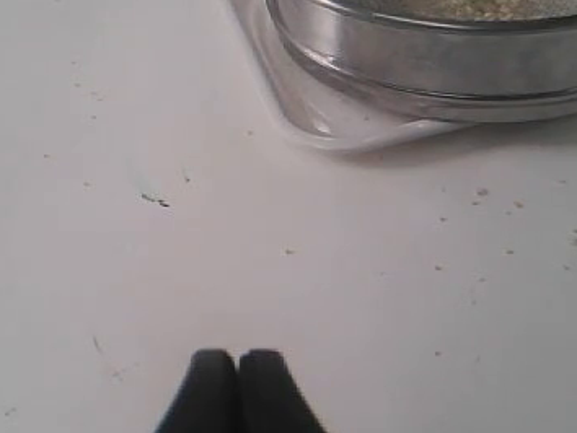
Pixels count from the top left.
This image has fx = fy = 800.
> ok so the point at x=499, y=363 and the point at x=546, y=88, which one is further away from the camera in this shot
The point at x=546, y=88
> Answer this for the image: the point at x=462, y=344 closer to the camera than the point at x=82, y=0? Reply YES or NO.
YES
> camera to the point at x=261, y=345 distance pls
10.7 in
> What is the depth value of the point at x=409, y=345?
10.6 in
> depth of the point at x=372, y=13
11.9 in
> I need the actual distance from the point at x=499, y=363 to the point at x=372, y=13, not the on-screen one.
5.3 in
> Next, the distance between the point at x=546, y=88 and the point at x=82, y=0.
10.0 in
